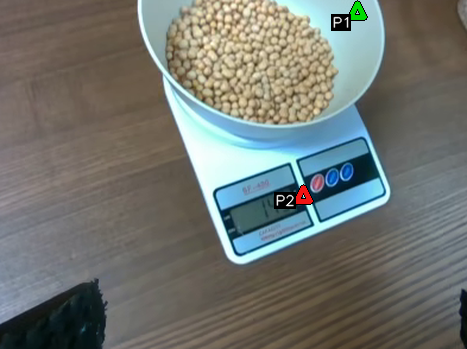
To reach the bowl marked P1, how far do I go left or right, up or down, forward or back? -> Should be 5.0 cm to the right, 5.3 cm up and 25.3 cm forward.
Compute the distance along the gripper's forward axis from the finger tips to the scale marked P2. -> 20.7 cm forward.
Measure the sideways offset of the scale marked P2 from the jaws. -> 0.9 cm to the right, approximately.
